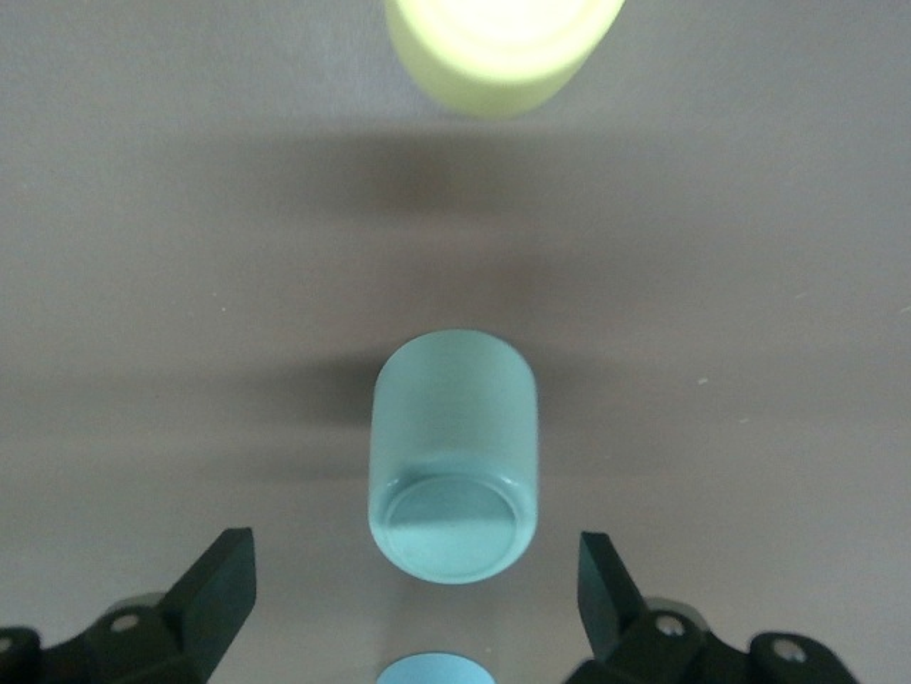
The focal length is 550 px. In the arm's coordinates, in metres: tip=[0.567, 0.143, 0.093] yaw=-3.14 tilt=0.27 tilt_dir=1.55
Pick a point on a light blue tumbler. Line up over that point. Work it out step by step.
Light blue tumbler: at (453, 435)
Where the gripper would land: (425, 510)
Offset right in the image ≈ 0.009 m
Offset up in the image ≈ 0.021 m
Image right, in the arm's axes = (cos(yaw), sin(yaw)) = (cos(-3.14), sin(-3.14)) = (-1.000, -0.002)
Image up, in the arm's axes = (-sin(yaw), cos(yaw)) = (0.002, -1.000)
Move = offset right × image right + offset up × image up = 0.009 × (-1.000, -0.002) + 0.021 × (0.002, -1.000) = (-0.009, -0.021) m
New position = tip + move = (0.567, 0.143) + (-0.009, -0.021) = (0.558, 0.122) m
Length of the move = √((-0.009)² + (-0.021)²) = 0.023 m
Lined up before the move (within 0.02 m)? 0.023 ≥ 0.02, so no
